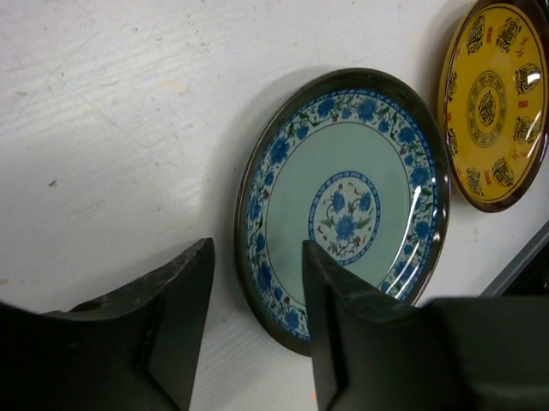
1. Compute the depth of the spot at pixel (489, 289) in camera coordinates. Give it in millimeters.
293
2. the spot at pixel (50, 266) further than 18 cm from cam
no
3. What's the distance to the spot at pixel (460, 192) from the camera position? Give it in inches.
8.6
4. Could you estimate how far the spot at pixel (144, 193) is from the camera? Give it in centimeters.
13.5
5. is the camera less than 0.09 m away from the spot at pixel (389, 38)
no
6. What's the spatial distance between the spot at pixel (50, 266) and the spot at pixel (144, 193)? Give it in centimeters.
4.2
